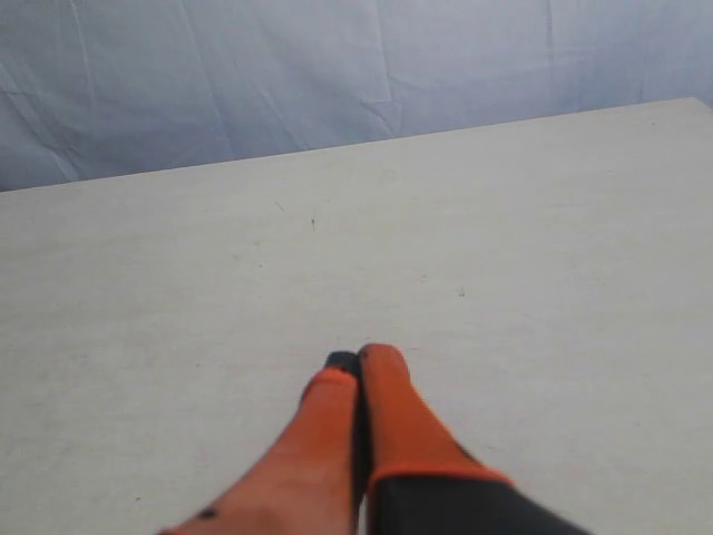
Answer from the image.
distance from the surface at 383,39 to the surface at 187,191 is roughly 29.6 cm
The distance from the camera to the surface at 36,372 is 41.0 cm.
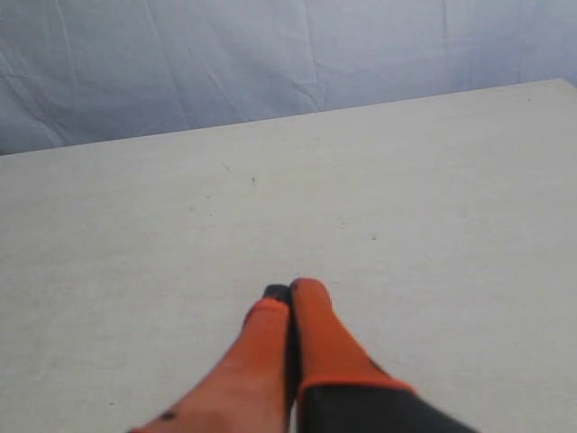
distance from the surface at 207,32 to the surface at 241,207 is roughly 33.3 cm
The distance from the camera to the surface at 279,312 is 9.6 cm.
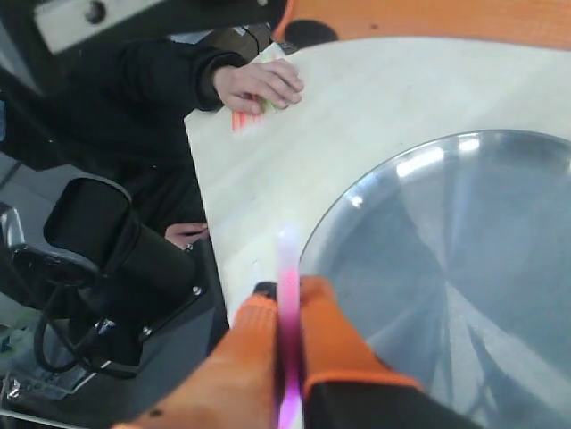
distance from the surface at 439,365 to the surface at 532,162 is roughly 17.0 cm
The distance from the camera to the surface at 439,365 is 29.6 cm.
